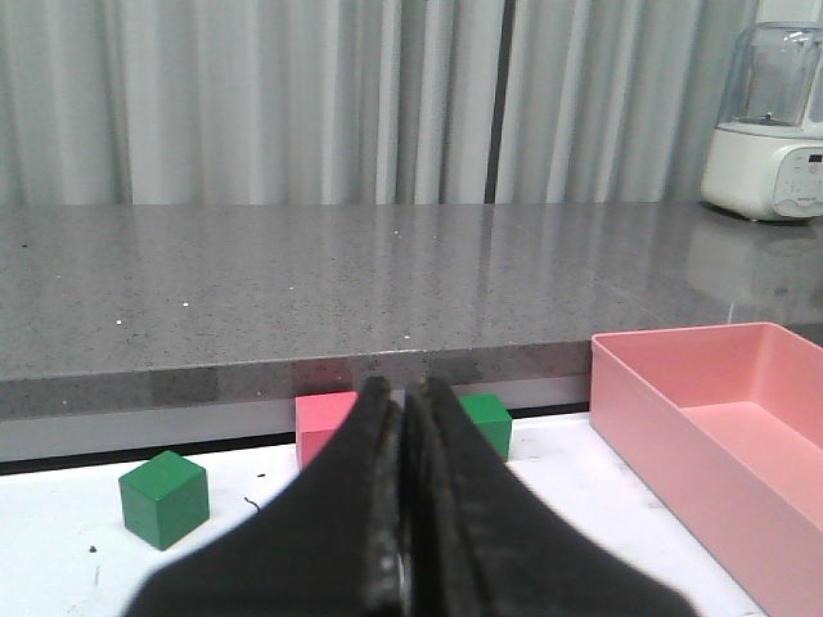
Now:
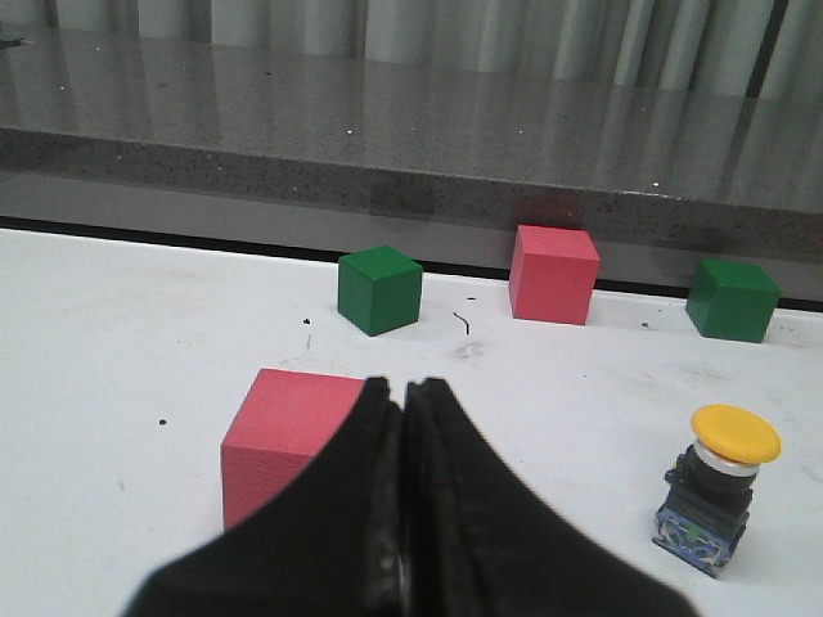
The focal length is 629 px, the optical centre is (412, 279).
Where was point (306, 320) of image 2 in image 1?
[92, 548]
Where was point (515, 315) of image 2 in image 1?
hidden
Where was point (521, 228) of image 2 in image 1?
[298, 400]
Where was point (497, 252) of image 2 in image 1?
[281, 417]
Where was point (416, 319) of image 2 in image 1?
[207, 517]
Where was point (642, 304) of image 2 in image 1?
hidden
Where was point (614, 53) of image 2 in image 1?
[372, 177]
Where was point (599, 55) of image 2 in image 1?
[360, 179]
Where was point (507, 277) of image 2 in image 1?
[293, 440]
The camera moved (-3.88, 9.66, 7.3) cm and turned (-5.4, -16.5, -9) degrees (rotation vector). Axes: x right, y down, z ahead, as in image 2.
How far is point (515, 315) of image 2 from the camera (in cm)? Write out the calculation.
Same point in image 1: hidden, so can't triangulate
Depth ~ 51.9 cm
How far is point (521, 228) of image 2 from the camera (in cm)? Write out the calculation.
Same point in image 1: (298, 400)
Lens distortion: small
With the camera's turn undone = (298, 400) rotated by (5.4, 16.5, 9) degrees = (468, 333)
Shift in y = 333 - 228 = 105 px
Pixels from centre = 333 - 279 = 54 px
Depth = (focal length * move down - pixels from centre * move ahead) / shift = (629 * 9.66 - 54 * 7.3) / 105 = (6076.14 - 394.2) / 105 = 5681.94 / 105 = 54.1 cm
